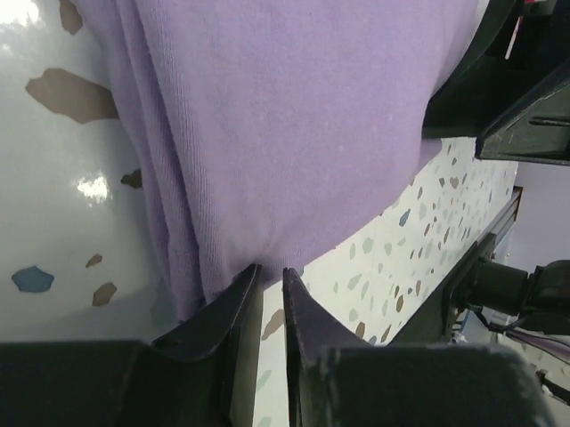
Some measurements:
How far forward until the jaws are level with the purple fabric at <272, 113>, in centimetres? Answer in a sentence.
In the gripper's forward direction, the gap from the tips to the purple fabric at <272, 113> measures 3.9cm.
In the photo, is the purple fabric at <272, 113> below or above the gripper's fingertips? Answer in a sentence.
The purple fabric at <272, 113> appears above the gripper's fingertips in the photo.
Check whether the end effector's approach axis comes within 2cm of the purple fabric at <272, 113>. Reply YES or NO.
NO
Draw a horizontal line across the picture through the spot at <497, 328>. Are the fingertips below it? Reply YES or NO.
NO.
